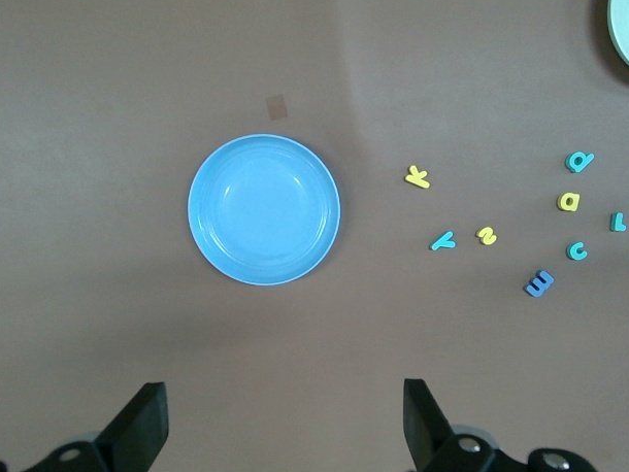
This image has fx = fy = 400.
Compute the depth of the spot at pixel <256, 349> in camera coordinates.
Answer:
57.1 centimeters
Depth reading at the spot at pixel <204, 340>?
Answer:
56.7 centimeters
Depth estimate for the blue plate at pixel <265, 208>, please.
Answer:
53.6 centimeters
In this picture, how far from the camera is the spot at pixel <143, 280>?
Answer:
55.2 centimeters
